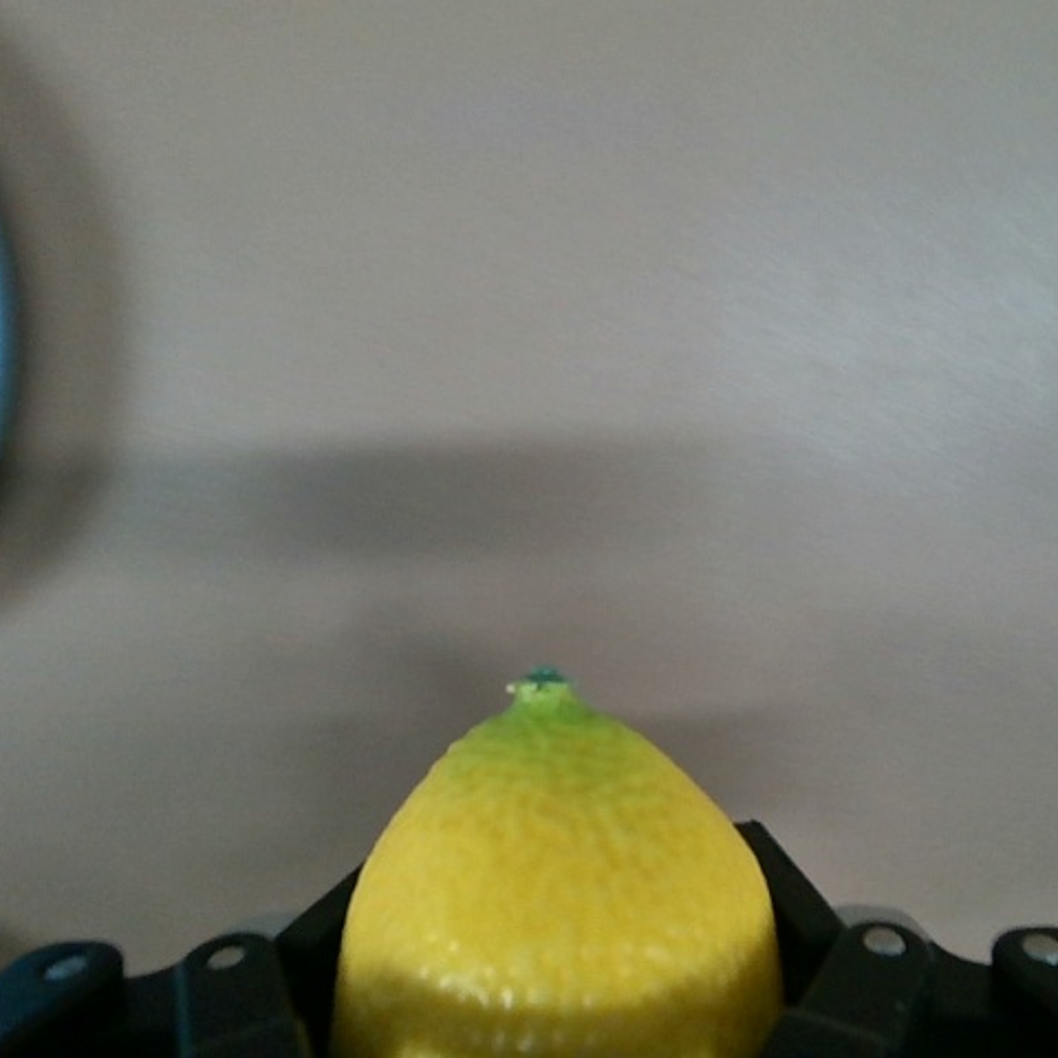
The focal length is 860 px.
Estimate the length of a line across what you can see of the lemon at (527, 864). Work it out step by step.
Actual size ≈ 5.0 cm
Edges: (366, 864), (754, 864)
Size in the image = 754 − 366 = 388 px
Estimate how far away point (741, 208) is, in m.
0.213
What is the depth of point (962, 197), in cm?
21.1
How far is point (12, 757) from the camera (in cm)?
24.0
